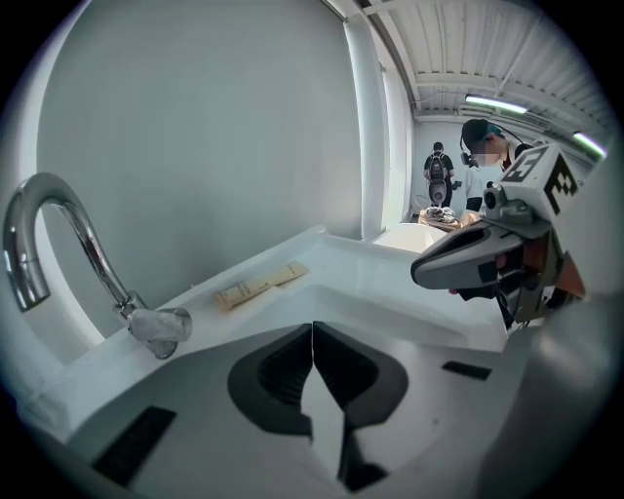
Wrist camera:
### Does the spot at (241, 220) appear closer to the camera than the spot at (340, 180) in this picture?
Yes.

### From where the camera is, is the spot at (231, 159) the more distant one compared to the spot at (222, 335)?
Yes.

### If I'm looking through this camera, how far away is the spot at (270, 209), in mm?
499

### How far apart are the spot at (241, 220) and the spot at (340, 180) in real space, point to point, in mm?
662

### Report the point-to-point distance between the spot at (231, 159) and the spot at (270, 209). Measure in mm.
205

